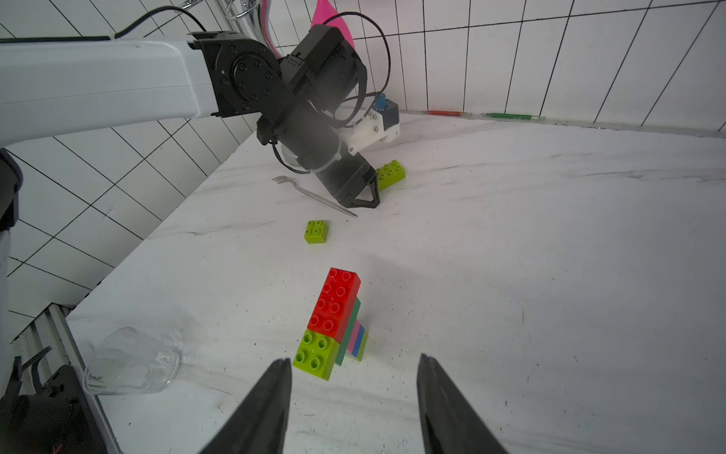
### Would the small lime brick @ (391, 172) need a longer hook than the square lime-green brick @ (318, 349) to pull it in to the camera?
Yes

### Does `assert z(the small lime brick @ (391, 172)) >= z(the square lime-green brick @ (318, 349))` pass, with z the distance along the camera's optical axis?
Yes

### Suppose the gripper grabbed at its current spot and missed the small lime brick @ (391, 172); from the camera's view, was the small lime brick @ (391, 172) to the left or right of the miss?
Right

